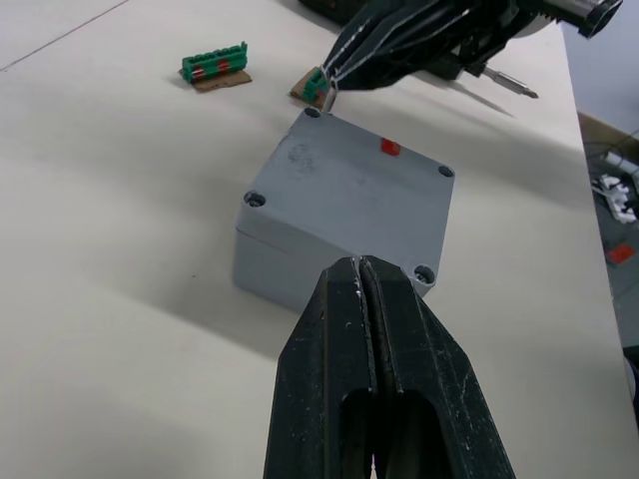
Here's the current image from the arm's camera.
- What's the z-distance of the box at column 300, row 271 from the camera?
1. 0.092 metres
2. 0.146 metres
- 2
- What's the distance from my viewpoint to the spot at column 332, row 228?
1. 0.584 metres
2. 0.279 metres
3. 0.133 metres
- 3
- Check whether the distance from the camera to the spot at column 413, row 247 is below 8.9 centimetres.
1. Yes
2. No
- 2
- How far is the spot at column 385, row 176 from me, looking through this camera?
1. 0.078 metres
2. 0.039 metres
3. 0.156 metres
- 3
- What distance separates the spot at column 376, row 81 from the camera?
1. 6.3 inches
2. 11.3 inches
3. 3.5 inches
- 1
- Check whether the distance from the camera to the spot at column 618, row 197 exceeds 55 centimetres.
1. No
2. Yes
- 2
